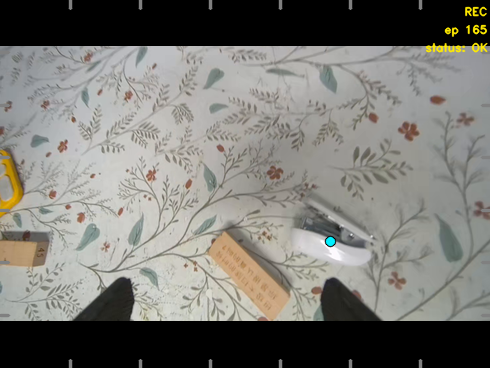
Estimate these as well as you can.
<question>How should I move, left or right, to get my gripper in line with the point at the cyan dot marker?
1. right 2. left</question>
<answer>1. right</answer>
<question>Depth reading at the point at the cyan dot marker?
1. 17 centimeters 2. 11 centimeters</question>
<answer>1. 17 centimeters</answer>
